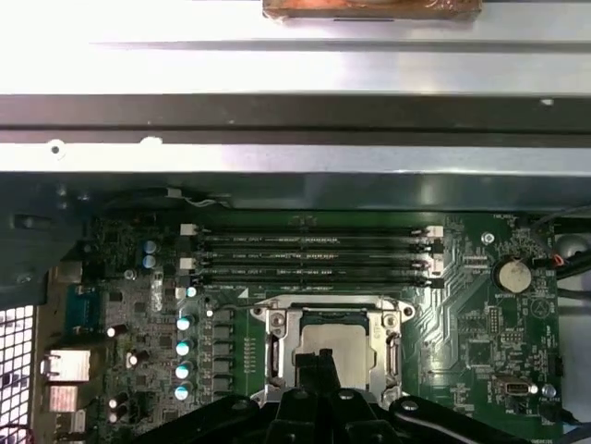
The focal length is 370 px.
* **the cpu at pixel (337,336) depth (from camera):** 220 millimeters
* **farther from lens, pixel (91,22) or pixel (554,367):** pixel (91,22)
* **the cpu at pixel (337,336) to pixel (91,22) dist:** 278 millimeters
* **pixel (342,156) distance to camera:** 85 millimeters
